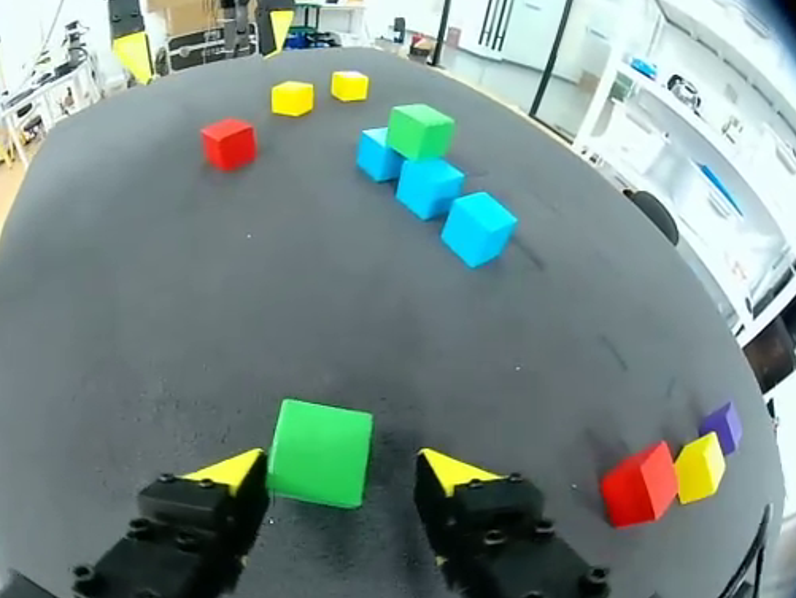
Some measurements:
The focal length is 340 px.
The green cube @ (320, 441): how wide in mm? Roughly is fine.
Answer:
28 mm
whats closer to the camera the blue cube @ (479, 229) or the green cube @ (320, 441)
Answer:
the green cube
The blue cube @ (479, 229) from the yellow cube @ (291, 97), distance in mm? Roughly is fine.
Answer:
234 mm
